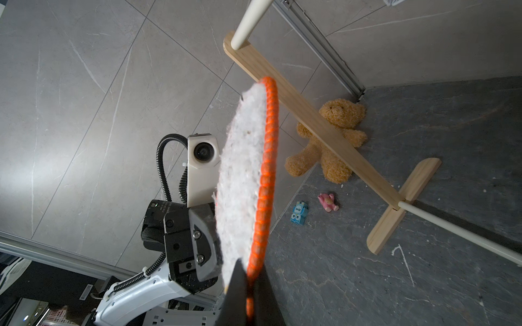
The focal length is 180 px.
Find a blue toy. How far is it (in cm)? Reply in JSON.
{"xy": [301, 207], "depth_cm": 62.2}
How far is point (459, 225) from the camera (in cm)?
31.6
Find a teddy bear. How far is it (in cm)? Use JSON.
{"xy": [343, 113], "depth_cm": 58.3}
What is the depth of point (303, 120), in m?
0.27
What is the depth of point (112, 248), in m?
0.65
